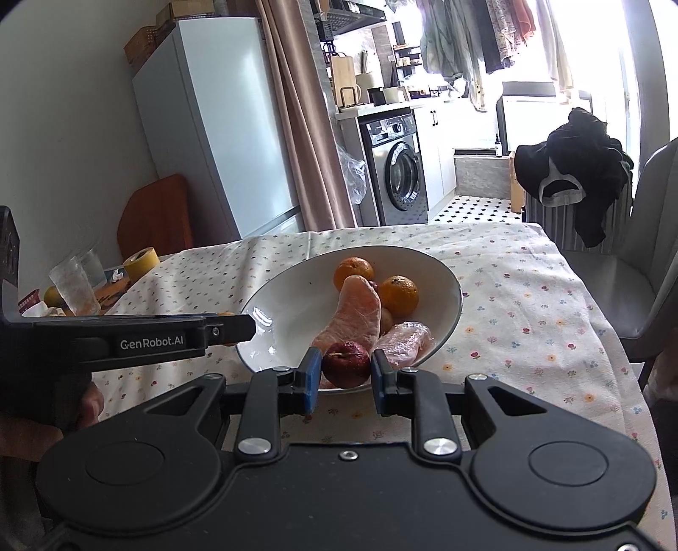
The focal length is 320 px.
Q: distance between the surface at (x=156, y=333) and the surface at (x=466, y=96)? Roughly is fine. About 2428 mm
between the surface at (x=467, y=21) and the surface at (x=455, y=354) which is further from camera The surface at (x=467, y=21)
What's the 3D distance the surface at (x=121, y=258) to the surface at (x=295, y=310)? Roughly is fine. About 1290 mm
distance camera the surface at (x=295, y=310)
Roughly is fine. About 333 mm
how far between the surface at (x=467, y=21) and the surface at (x=112, y=402)
Roughly is fine. About 2224 mm
